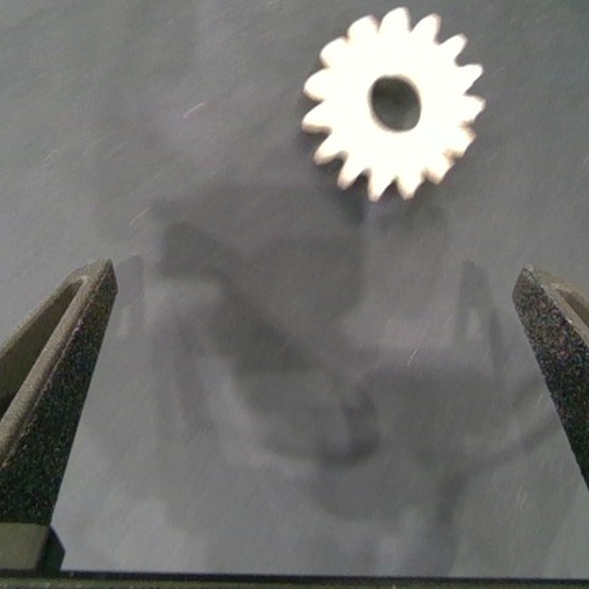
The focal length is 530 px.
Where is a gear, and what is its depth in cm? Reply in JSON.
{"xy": [386, 51], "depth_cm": 12.5}
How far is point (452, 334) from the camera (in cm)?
16.3
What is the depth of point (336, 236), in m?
0.156
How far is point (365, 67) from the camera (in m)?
0.126
